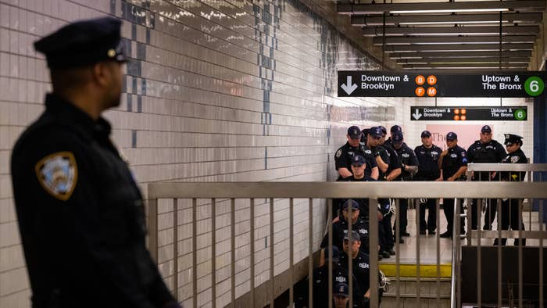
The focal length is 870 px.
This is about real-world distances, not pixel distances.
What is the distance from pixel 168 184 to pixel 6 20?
46.2 inches

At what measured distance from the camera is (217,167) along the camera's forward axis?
7645 mm

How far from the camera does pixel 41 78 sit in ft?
15.4

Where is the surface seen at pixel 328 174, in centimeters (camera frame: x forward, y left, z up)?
(1330, -84, -32)

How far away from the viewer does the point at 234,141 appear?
321 inches

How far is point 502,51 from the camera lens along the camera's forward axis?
19.1 meters

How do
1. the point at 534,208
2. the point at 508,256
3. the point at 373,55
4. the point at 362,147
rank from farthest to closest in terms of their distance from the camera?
the point at 534,208 > the point at 373,55 > the point at 362,147 > the point at 508,256

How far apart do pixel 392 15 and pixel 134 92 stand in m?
9.36

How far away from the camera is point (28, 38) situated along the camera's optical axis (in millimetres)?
4508

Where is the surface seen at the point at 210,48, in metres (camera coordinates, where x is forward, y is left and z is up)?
(7.38, 0.53, 0.89)

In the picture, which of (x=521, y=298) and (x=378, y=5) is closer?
(x=521, y=298)

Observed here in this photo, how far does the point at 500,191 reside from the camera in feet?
14.2

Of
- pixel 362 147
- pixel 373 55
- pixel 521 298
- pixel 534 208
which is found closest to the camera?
pixel 521 298

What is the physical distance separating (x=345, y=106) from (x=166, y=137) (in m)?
8.84

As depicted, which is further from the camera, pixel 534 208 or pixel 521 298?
pixel 534 208

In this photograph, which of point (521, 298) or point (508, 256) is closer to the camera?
point (521, 298)

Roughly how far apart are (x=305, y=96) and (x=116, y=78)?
924 centimetres

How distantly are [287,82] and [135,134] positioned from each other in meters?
4.67

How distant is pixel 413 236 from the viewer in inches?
608

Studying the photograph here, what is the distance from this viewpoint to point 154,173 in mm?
6180

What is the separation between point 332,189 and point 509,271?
138cm

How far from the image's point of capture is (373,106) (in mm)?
18953

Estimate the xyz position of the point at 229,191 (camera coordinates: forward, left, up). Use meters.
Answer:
(4.55, 0.23, -0.19)
